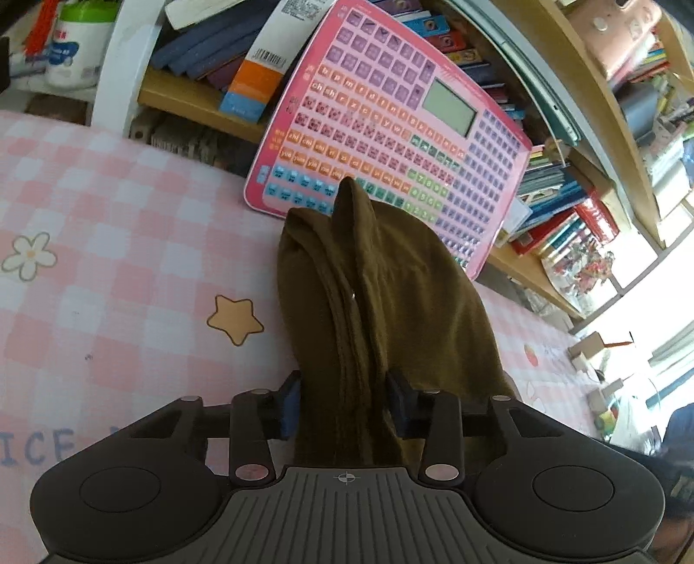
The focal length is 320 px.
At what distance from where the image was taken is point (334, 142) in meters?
0.25

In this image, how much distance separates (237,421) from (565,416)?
464 millimetres

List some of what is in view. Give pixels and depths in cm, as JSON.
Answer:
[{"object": "brown garment", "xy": [382, 304], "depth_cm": 17.0}]

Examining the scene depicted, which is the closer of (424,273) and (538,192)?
(424,273)

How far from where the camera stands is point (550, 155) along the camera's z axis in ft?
1.24

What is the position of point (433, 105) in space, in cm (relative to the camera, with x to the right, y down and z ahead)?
(8.2, -18.7, 26.4)

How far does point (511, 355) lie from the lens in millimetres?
363

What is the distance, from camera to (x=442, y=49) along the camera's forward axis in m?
0.26

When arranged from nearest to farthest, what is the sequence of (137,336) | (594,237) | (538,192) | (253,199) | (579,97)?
(137,336) → (253,199) → (579,97) → (538,192) → (594,237)

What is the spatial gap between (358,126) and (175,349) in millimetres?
222

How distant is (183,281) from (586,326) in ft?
2.59

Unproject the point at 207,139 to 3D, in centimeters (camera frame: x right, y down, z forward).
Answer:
(-14.1, -16.2, 27.7)

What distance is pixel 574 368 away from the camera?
511 mm

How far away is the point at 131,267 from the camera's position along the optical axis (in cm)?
15.9

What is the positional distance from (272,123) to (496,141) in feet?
0.84

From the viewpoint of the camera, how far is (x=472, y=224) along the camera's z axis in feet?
1.17

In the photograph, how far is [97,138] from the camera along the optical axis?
0.19 metres

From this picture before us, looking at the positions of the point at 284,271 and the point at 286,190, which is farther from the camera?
the point at 286,190
